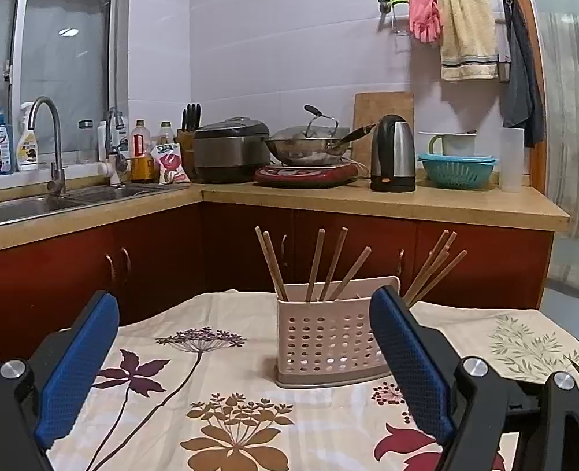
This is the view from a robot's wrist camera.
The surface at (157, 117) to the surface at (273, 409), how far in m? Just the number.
1.59
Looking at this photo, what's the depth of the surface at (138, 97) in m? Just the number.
1.51
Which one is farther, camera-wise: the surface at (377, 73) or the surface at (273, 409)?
surface at (377, 73)
